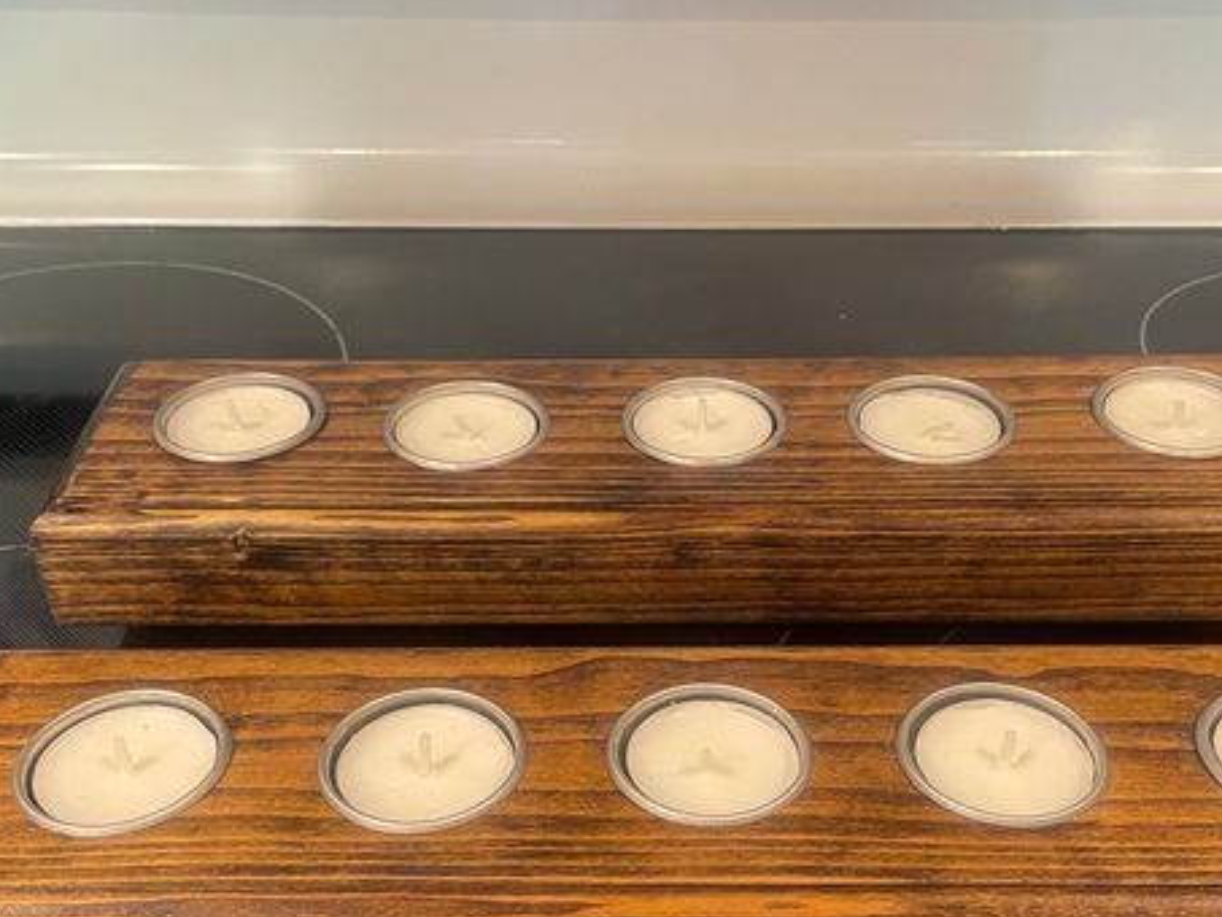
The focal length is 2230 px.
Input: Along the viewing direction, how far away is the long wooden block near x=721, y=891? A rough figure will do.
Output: 367 millimetres.
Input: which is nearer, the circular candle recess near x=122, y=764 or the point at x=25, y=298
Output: The circular candle recess near x=122, y=764.
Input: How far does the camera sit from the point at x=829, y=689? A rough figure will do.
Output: 402 millimetres.
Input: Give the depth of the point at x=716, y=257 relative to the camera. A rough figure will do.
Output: 597 millimetres.
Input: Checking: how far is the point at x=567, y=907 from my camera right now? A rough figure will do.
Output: 367 millimetres.
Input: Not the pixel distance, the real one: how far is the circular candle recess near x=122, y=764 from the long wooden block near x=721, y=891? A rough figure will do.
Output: 110 millimetres.
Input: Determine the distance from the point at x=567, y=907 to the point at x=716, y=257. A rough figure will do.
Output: 274 millimetres.
